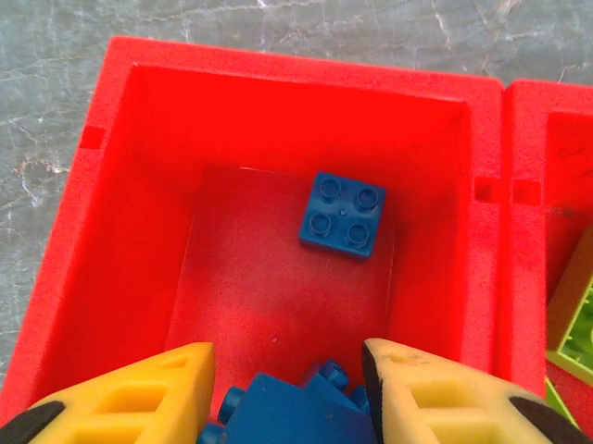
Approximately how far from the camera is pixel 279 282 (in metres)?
0.168

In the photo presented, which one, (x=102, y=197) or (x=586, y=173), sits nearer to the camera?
(x=102, y=197)

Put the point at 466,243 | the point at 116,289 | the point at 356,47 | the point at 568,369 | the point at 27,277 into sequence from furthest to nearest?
the point at 356,47 > the point at 27,277 > the point at 568,369 > the point at 116,289 > the point at 466,243

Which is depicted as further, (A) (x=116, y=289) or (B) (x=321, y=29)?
(B) (x=321, y=29)

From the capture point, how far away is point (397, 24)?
0.199m

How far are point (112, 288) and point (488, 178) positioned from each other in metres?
0.116

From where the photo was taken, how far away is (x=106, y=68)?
0.357 feet

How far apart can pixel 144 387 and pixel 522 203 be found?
0.328 ft

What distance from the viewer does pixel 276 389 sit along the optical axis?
9.5 centimetres

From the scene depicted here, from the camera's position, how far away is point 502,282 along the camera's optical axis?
0.300 feet

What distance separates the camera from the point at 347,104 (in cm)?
10.9

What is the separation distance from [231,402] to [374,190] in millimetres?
100

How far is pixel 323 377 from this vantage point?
0.460ft

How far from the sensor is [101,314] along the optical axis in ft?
0.367

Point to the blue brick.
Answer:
(296, 411)

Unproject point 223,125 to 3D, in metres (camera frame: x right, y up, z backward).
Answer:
(-0.025, 0.035, -0.132)

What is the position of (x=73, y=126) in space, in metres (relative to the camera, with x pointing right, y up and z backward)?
(-0.117, 0.052, -0.194)

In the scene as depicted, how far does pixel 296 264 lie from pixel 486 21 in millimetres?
169
